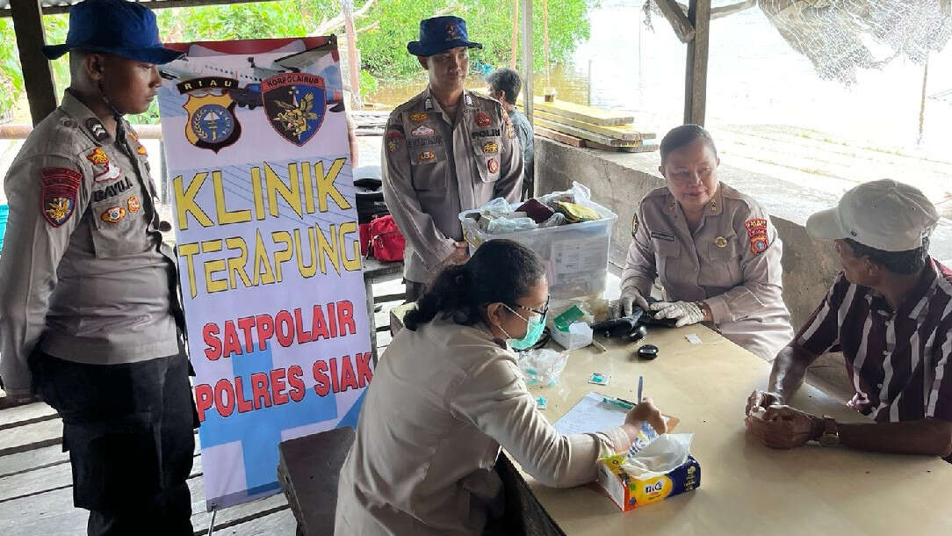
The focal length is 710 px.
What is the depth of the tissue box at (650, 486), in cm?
152.1
